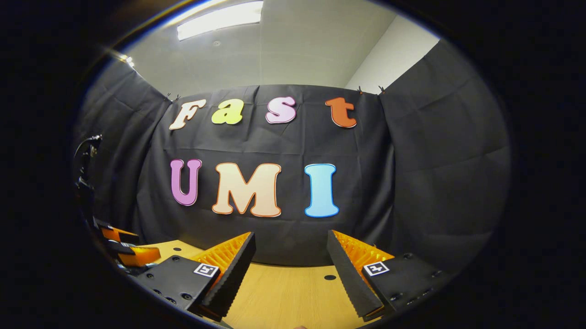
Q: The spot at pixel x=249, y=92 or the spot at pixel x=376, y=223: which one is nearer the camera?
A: the spot at pixel x=376, y=223
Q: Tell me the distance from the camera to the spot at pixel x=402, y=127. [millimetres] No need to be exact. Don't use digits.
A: seven hundred thirty millimetres
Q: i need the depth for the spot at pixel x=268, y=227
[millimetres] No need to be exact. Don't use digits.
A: six hundred seventy-six millimetres
